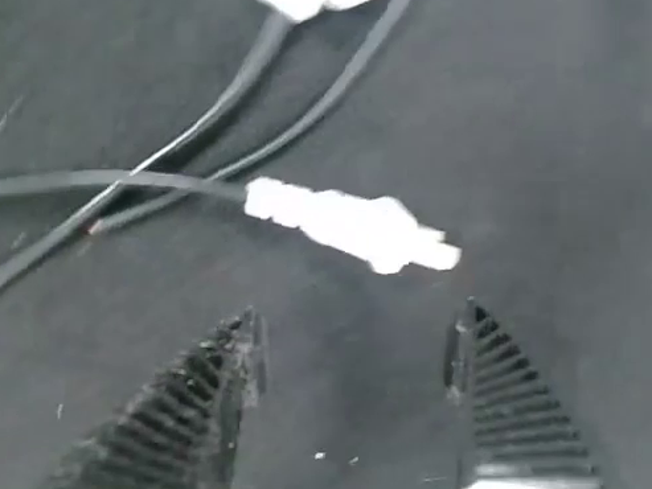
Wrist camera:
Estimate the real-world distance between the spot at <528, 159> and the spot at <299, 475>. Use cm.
The segment joining the spot at <528, 159> and the spot at <299, 475> has a length of 11.8 centimetres.
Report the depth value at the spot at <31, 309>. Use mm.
The estimated depth of the spot at <31, 309> from the camera is 153 millimetres.
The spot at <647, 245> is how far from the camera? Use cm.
The spot at <647, 245> lies at roughly 19.3 centimetres from the camera.
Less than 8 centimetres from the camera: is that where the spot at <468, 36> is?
no
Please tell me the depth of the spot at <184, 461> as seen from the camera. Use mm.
The camera sees the spot at <184, 461> at a depth of 87 millimetres.
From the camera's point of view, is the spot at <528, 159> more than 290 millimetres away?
no
